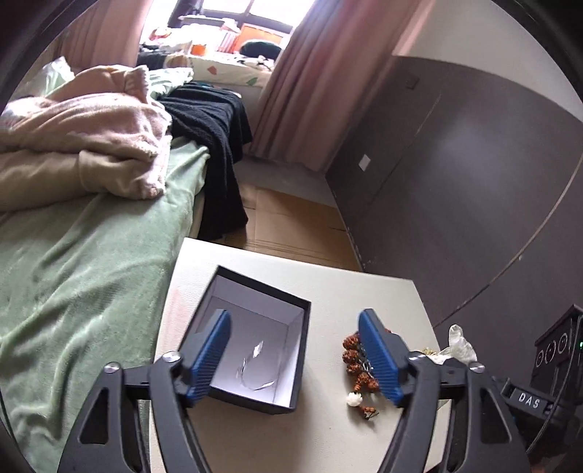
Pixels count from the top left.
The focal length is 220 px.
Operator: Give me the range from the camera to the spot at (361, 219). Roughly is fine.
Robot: 119 centimetres.
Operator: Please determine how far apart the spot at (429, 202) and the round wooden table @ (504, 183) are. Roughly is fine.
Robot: No round wooden table in view.
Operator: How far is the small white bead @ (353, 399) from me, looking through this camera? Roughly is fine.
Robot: 21 centimetres.
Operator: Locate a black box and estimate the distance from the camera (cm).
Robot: (299, 349), 19 centimetres
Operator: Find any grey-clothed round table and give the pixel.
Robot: Not in frame.
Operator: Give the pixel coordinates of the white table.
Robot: (364, 291)
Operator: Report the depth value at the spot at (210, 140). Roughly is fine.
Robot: 51 centimetres.
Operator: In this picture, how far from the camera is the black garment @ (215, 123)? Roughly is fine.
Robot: 54 centimetres.
